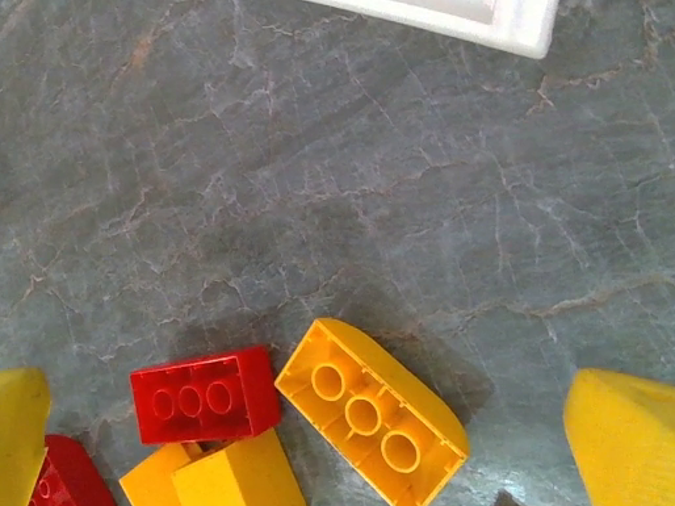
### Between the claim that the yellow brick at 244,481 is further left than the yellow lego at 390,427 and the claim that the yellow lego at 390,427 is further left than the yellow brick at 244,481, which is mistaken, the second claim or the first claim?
the second claim

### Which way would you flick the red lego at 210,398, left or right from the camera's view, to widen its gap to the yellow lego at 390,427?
left

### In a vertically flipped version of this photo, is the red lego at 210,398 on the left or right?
left

